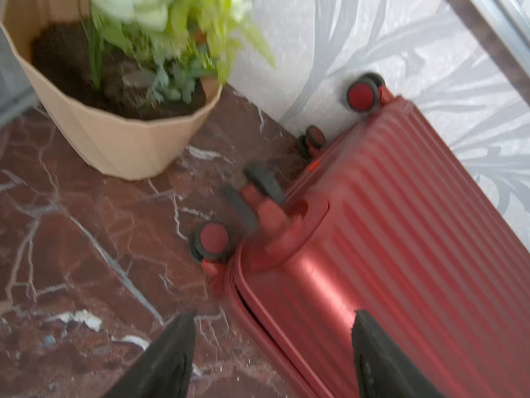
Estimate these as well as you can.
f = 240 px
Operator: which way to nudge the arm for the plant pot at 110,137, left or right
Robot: left
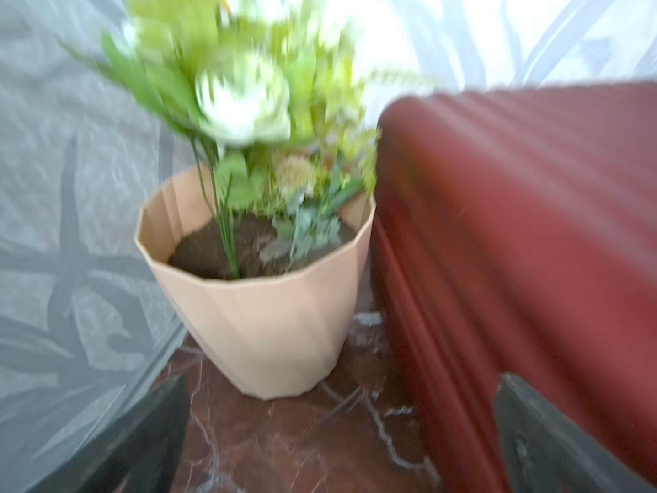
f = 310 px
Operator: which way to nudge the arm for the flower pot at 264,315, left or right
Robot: left
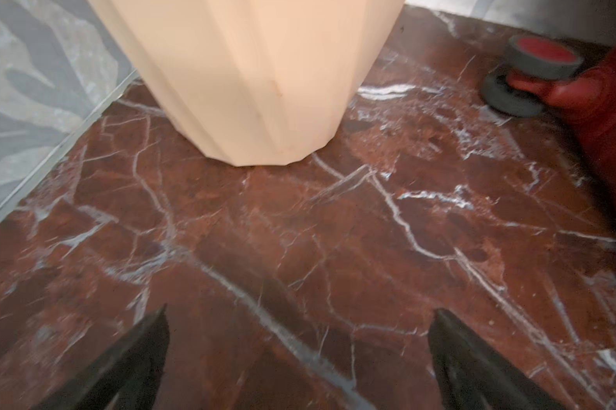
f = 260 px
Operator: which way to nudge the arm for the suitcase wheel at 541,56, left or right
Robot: right
